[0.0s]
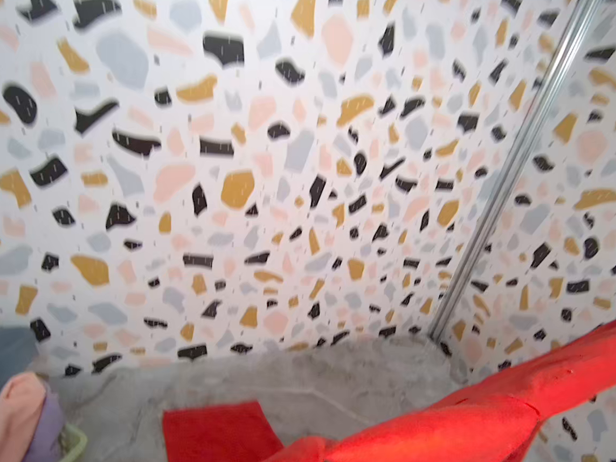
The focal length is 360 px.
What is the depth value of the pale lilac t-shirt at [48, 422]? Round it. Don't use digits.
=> forty-one centimetres
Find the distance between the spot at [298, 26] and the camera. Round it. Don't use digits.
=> fifty-six centimetres
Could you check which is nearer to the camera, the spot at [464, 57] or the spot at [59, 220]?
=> the spot at [59, 220]
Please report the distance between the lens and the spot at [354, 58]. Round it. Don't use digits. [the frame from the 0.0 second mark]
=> sixty-one centimetres
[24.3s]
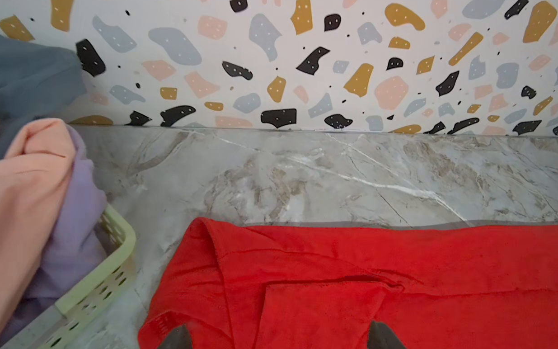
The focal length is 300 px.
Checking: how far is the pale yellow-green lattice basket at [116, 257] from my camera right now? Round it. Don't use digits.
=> twenty-three centimetres
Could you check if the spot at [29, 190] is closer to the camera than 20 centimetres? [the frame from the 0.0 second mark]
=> nope
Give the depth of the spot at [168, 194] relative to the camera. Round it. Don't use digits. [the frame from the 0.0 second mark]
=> fifty-seven centimetres
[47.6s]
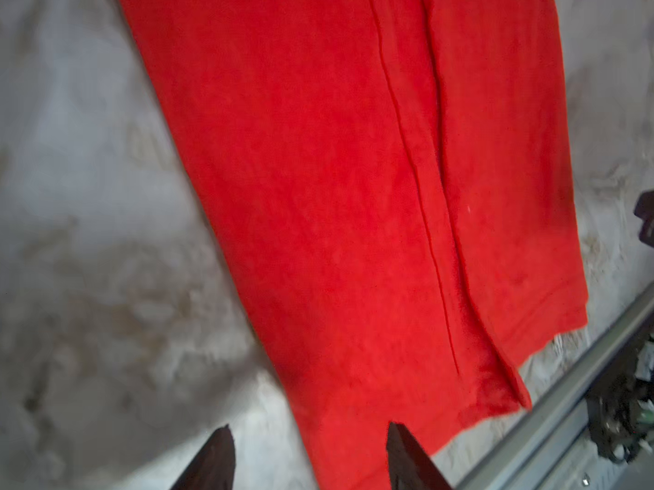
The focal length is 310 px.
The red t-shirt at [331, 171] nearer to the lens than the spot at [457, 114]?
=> yep
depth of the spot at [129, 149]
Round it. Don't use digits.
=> ten centimetres
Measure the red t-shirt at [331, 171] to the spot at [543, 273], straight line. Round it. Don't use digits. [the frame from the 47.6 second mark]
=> eighteen centimetres
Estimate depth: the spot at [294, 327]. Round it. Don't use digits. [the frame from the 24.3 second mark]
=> twenty-nine centimetres
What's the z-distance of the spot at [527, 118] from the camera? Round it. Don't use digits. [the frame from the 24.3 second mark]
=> fifty-eight centimetres
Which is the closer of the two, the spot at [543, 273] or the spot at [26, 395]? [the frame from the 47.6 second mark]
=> the spot at [26, 395]
